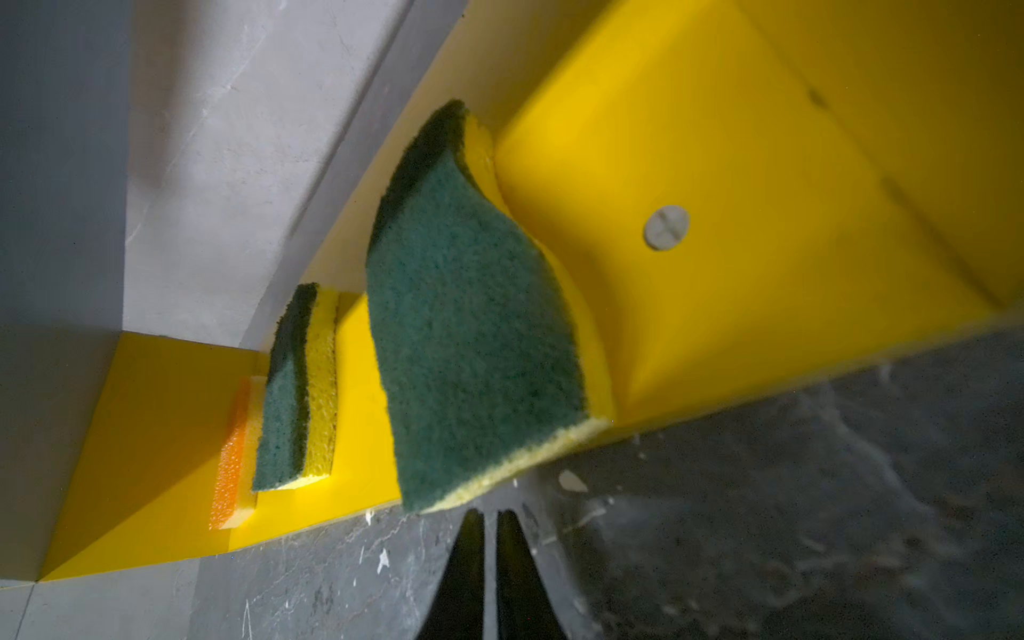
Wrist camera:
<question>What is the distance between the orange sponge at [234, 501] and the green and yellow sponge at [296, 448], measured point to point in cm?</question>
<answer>17.8</answer>
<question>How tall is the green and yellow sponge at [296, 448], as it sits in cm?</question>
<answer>2.3</answer>
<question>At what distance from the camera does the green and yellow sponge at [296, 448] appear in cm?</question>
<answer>18.3</answer>
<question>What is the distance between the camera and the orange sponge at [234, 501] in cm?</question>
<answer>29.7</answer>
